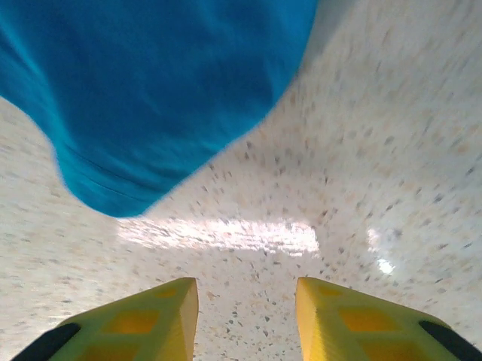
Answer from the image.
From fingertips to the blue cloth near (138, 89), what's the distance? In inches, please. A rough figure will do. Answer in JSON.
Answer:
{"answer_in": 4}
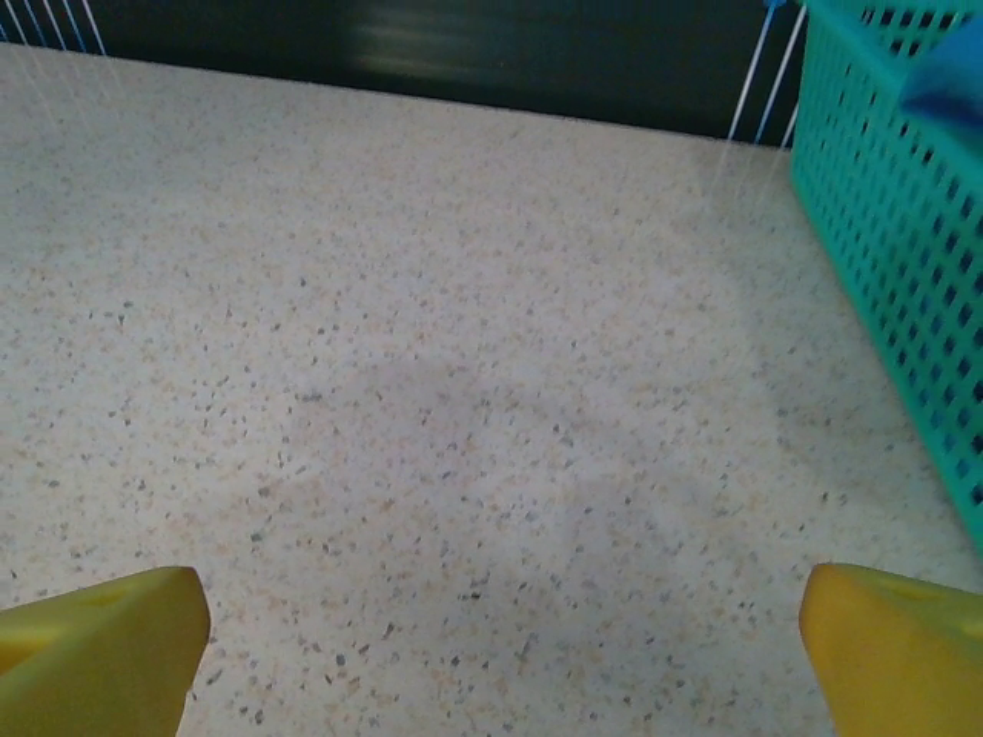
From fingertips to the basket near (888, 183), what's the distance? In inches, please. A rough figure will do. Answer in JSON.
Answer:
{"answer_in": 9}
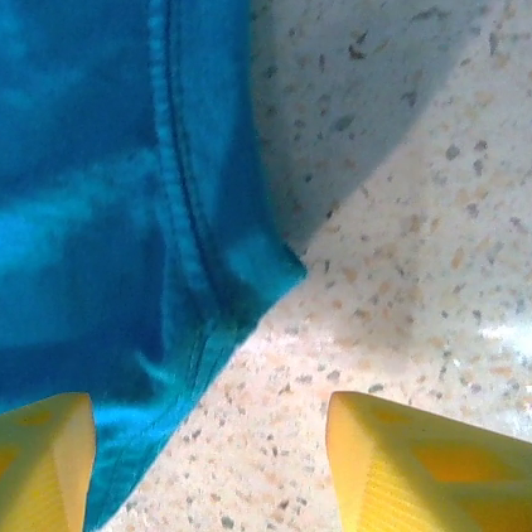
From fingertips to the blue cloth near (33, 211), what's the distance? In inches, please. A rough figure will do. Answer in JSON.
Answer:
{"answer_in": 2}
